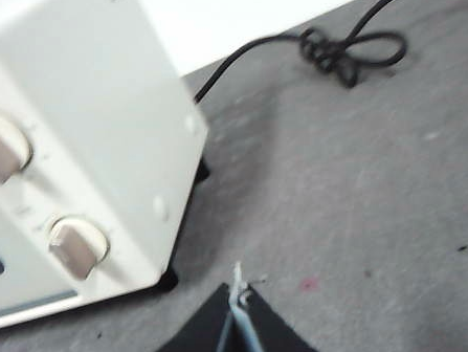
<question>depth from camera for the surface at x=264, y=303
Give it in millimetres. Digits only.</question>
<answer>110</answer>
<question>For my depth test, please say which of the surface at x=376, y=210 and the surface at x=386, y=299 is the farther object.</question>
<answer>surface at x=376, y=210</answer>
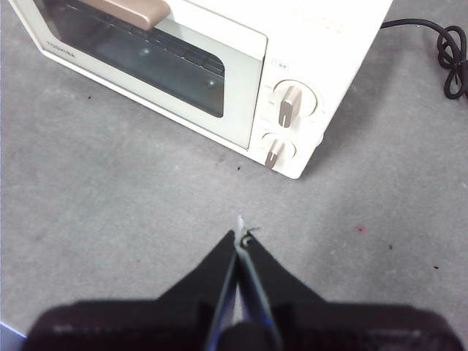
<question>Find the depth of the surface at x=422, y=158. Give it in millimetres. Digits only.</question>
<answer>430</answer>
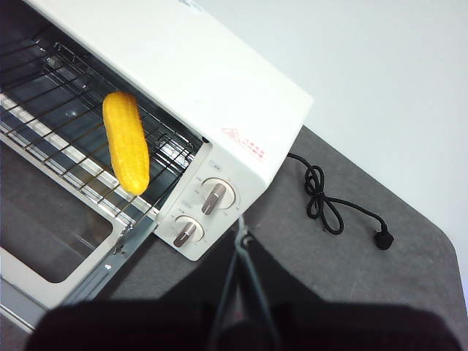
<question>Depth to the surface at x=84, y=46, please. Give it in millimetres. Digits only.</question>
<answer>291</answer>
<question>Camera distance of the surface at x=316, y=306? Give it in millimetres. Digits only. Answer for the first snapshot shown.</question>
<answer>272</answer>
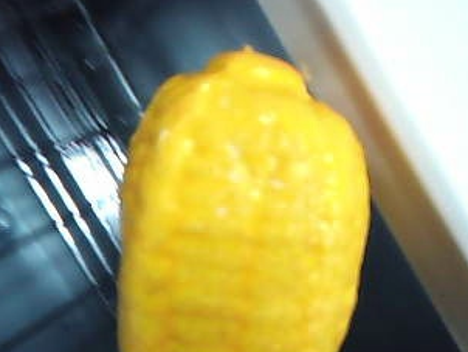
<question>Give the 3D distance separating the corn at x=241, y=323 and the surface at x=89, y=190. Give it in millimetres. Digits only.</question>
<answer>219</answer>
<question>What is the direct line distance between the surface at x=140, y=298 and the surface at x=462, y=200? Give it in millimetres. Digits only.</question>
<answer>55</answer>
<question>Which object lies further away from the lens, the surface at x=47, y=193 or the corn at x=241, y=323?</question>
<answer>surface at x=47, y=193</answer>
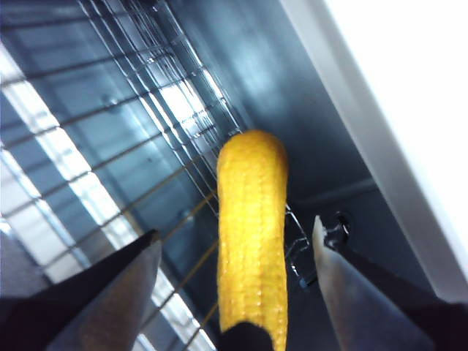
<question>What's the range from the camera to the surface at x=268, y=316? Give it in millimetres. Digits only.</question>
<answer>136</answer>
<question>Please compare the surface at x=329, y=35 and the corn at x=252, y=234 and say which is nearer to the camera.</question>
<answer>surface at x=329, y=35</answer>
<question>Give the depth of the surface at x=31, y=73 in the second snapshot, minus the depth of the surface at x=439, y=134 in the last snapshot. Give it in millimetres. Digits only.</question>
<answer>350</answer>
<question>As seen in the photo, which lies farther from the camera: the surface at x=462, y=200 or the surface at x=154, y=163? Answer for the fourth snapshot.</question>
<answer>surface at x=462, y=200</answer>
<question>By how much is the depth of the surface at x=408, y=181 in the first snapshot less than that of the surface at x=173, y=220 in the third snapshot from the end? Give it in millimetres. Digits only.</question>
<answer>56</answer>
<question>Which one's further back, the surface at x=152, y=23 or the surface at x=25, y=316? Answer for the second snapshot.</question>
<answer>surface at x=25, y=316</answer>
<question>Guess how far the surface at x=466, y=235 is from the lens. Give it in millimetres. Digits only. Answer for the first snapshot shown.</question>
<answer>266</answer>
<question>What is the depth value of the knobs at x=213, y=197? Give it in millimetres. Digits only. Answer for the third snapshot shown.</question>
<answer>308</answer>
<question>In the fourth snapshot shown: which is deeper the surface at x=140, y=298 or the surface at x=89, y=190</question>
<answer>surface at x=89, y=190</answer>
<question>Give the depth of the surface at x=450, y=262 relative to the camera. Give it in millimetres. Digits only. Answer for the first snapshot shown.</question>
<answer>256</answer>
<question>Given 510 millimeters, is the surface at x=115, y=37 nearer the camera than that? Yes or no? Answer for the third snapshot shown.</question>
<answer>Yes.</answer>
